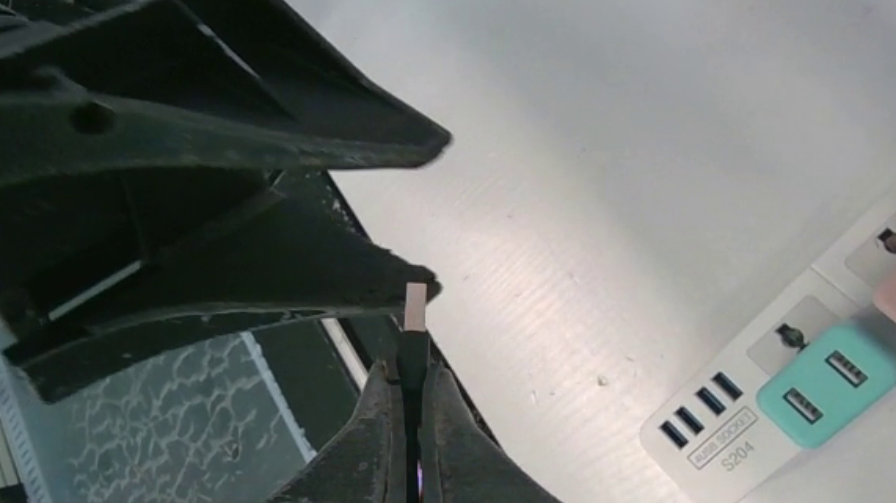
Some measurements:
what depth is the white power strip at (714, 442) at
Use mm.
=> 281 millimeters.
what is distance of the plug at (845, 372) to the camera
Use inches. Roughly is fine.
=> It's 9 inches away.
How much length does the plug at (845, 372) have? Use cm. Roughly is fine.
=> around 4 centimeters
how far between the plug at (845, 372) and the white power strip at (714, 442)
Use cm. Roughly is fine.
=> ~8 centimeters
